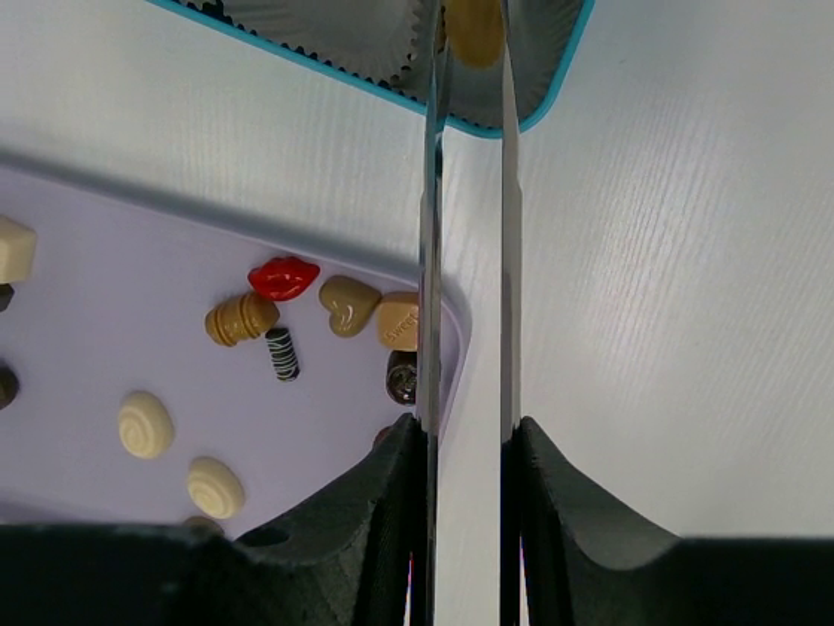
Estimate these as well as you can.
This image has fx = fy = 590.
Rotating the image by a full turn, which half holds the cream square, right or left?
Left
Looking at this photo, which side of the cream square holds the tan heart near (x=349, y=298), right or left?
Right
